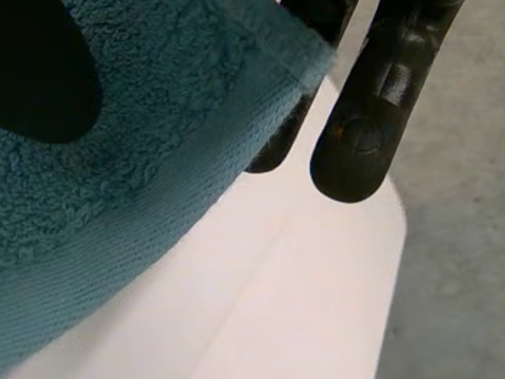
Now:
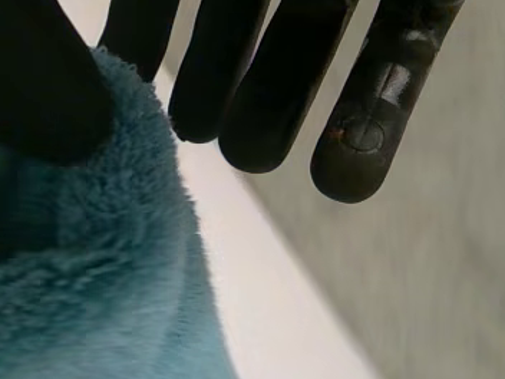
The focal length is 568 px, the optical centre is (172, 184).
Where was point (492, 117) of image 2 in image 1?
out of view
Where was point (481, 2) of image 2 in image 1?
out of view
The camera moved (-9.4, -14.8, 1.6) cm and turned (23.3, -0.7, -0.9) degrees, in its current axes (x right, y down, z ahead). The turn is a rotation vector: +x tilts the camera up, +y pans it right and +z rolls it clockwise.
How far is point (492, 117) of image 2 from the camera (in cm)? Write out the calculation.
Same point in image 1: out of view, so can't triangulate
Estimated depth: about 55.2 cm
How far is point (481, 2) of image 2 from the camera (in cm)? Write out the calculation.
Same point in image 1: out of view, so can't triangulate
Estimated depth: about 55.3 cm
